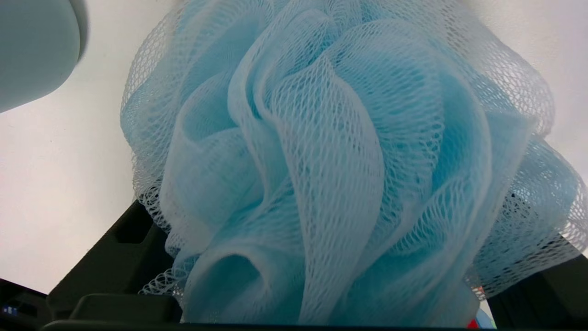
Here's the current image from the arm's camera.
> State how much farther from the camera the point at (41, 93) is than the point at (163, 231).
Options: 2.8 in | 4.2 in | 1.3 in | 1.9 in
1.9 in
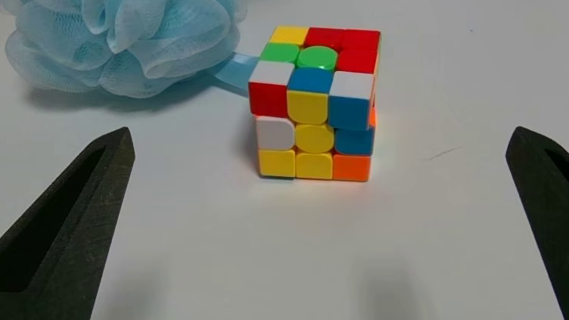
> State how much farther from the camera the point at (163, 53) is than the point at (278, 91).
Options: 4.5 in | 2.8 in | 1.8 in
1.8 in
